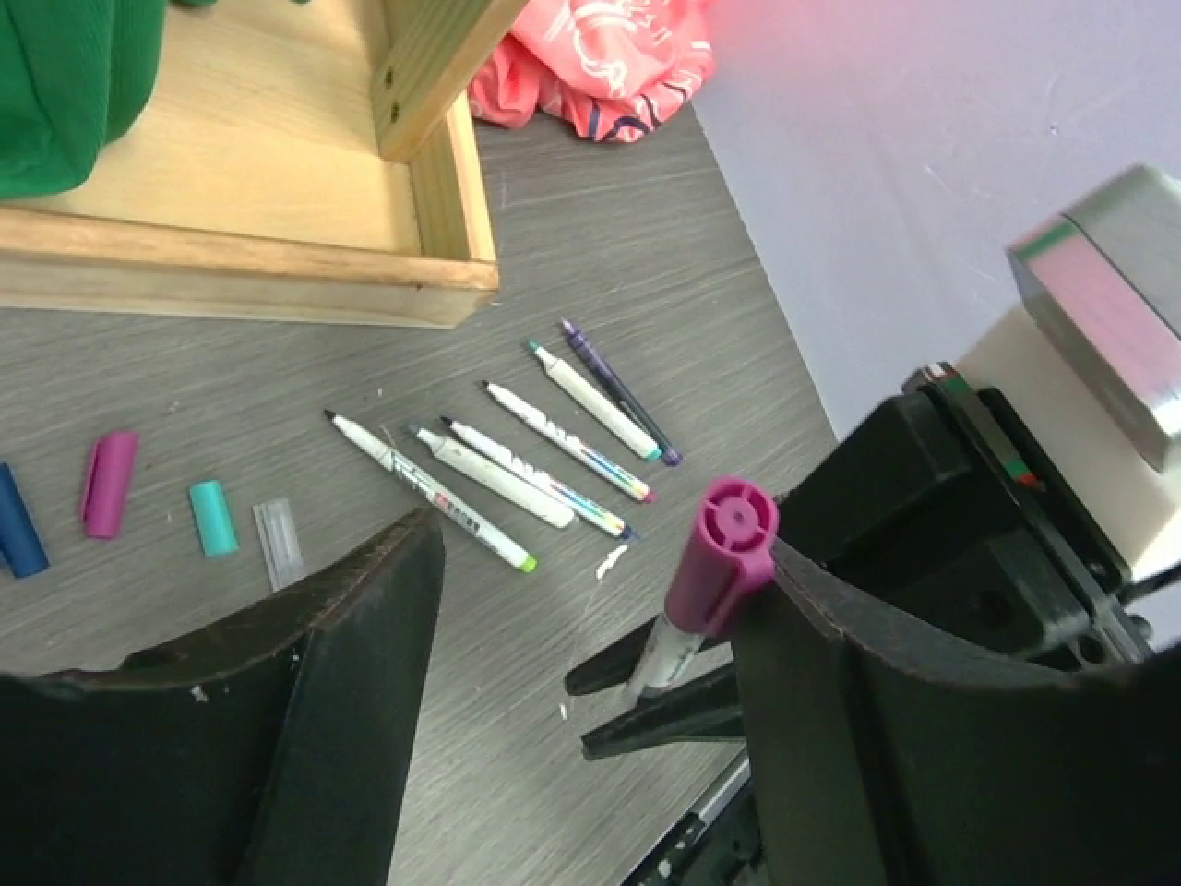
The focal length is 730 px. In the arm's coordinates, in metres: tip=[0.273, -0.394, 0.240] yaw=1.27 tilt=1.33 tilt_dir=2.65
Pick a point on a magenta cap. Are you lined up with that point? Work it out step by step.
Magenta cap: at (727, 563)
Going straight down, the gripper lands at: (270, 630)
Error right in the image ~ -0.008 m (measured parallel to the ground, though from here the point appears right of the landing spot)
Error up in the image ~ -0.016 m (measured parallel to the ground, though from here the point appears above the landing spot)
Image right, in the arm's axes = (cos(yaw), sin(yaw)) = (cos(1.27), sin(1.27)) = (0.296, 0.955)
Image up, in the arm's axes = (-sin(yaw), cos(yaw)) = (-0.955, 0.296)
Move = error right * image right + error up * image up = -0.008 * (0.296, 0.955) + (-0.016) * (-0.955, 0.296) = (0.013, -0.012) m
New position = tip + move = (0.273, -0.394) + (0.013, -0.012) = (0.286, -0.406) m
Length of the move = sqrt(0.013**2 + (-0.012)**2) = 0.018 m
Lined up (within 0.02 m)? 0.018 < 0.02, so yes
